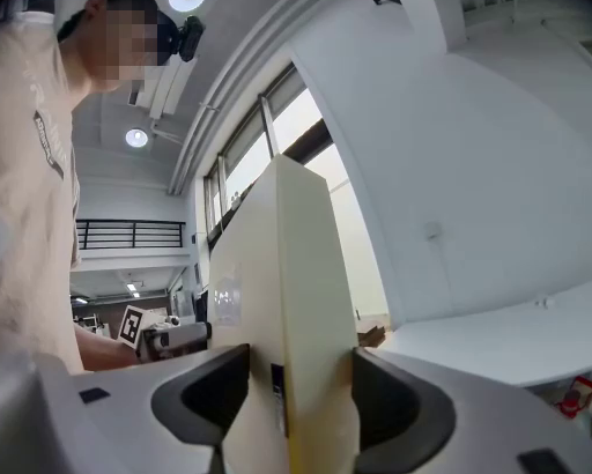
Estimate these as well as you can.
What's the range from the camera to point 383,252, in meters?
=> 1.007
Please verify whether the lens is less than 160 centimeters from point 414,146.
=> yes
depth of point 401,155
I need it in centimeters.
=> 97.8
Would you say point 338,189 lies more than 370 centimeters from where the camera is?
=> no
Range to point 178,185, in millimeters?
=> 4600
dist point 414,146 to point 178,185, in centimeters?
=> 564.6
